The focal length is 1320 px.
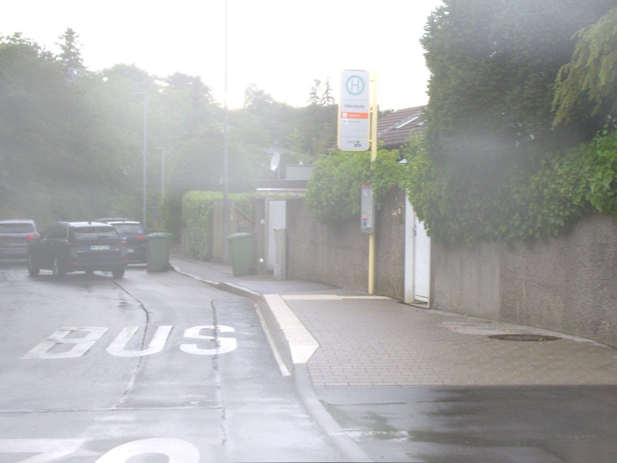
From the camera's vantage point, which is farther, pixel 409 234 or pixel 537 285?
pixel 409 234

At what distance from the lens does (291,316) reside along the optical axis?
16.8 metres

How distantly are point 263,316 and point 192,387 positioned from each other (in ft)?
25.0

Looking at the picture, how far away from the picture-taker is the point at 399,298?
67.5 feet

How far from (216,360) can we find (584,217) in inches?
161

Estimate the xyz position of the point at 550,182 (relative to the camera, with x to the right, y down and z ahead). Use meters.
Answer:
(2.58, -0.52, 14.07)

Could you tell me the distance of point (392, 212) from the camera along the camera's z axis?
70.6 ft

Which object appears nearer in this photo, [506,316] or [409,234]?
[506,316]

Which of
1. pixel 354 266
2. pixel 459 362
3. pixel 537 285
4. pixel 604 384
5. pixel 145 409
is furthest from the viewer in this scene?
pixel 354 266

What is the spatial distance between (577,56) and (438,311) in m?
5.13

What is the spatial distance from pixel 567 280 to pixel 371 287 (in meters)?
8.67

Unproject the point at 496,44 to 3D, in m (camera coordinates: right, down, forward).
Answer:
(2.03, -2.00, 14.26)

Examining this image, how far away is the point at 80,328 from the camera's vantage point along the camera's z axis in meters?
17.4

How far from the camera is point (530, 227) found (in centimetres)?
1503

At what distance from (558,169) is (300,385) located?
4.39m

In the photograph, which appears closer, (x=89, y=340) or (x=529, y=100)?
(x=529, y=100)

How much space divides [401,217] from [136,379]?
9651mm

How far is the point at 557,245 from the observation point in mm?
14593

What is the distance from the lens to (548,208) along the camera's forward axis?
14.4 meters

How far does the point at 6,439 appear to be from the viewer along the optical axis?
349 inches

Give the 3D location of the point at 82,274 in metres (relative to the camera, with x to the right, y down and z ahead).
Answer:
(-5.66, 1.06, 33.20)

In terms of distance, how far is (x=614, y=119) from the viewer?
13.9m

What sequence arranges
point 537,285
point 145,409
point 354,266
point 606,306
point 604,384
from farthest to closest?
point 354,266, point 537,285, point 606,306, point 604,384, point 145,409
